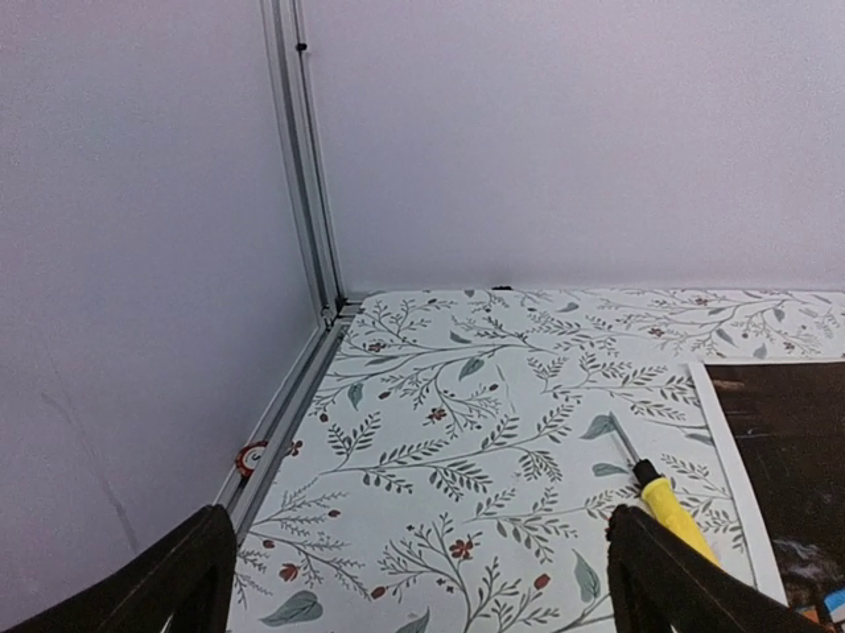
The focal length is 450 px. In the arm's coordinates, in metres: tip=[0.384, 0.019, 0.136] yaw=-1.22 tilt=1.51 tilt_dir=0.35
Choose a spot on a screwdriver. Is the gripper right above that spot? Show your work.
Screwdriver: at (658, 495)
Spot straight below the gripper: below the picture
Error right in the picture: about 0.126 m
Error up in the picture: about 0.082 m
Picture right, in the arm's axes = (cos(yaw), sin(yaw)) = (cos(-1.22), sin(-1.22)) = (0.344, -0.939)
Picture up, in the arm's axes = (-sin(yaw), cos(yaw)) = (0.939, 0.344)
Move = error right * picture right + error up * picture up = 0.126 * (0.344, -0.939) + 0.082 * (0.939, 0.344) = (0.120, -0.090) m
Target = tip + move = (0.384, 0.019) + (0.120, -0.090) = (0.504, -0.071) m
Length of the move = sqrt(0.120^2 + (-0.090)^2) = 0.150 m
Lined up (within 0.02 m)? 0.150 >= 0.02, so no
